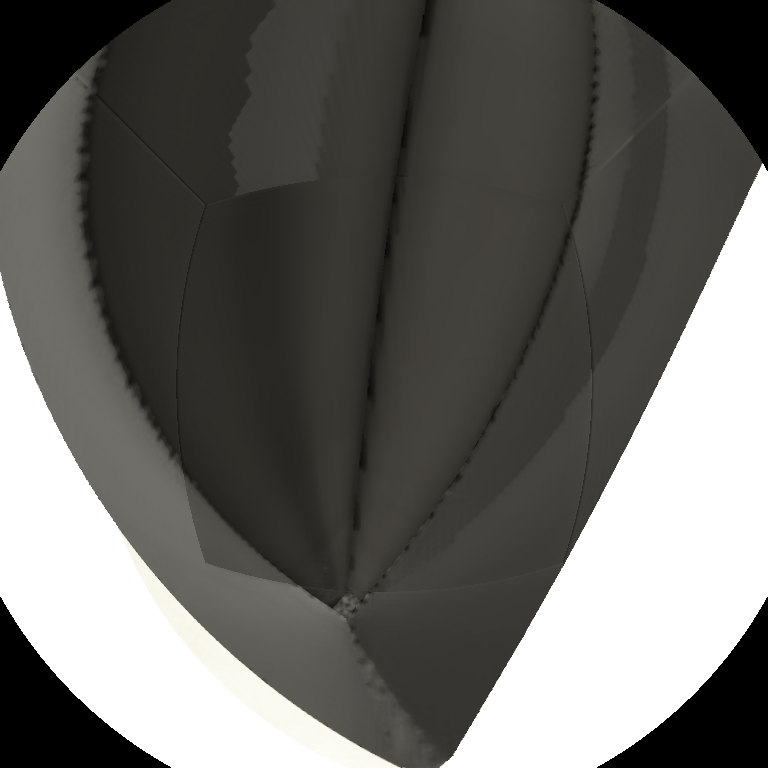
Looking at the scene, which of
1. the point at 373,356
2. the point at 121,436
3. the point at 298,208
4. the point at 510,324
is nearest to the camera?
the point at 121,436

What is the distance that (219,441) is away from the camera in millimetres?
128

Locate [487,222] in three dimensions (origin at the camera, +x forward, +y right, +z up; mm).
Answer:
(133, 63, 99)

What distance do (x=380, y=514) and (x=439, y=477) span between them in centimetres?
18.8

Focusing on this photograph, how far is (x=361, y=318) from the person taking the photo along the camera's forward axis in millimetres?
200

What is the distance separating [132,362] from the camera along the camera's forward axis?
0.228 feet

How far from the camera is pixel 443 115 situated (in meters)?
0.10

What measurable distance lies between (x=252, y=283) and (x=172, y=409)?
7.0cm

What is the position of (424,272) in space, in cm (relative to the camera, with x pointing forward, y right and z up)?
(17.4, 2.9, 7.9)

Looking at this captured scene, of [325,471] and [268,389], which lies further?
[325,471]

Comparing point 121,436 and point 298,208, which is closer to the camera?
point 121,436

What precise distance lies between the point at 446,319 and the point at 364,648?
0.619 feet

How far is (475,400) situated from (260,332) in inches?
6.37

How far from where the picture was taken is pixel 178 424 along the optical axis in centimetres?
10.0

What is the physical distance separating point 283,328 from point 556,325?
0.13 meters

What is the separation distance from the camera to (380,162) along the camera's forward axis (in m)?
0.13

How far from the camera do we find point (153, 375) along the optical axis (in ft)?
0.26

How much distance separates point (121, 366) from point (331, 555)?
1.876ft

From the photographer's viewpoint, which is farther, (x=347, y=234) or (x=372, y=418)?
(x=372, y=418)

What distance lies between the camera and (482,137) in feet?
0.33

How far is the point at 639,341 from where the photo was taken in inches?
0.56

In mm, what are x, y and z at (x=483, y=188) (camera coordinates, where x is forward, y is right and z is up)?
(122, 60, 119)

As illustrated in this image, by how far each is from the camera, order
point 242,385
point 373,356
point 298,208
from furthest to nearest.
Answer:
point 373,356 > point 242,385 > point 298,208
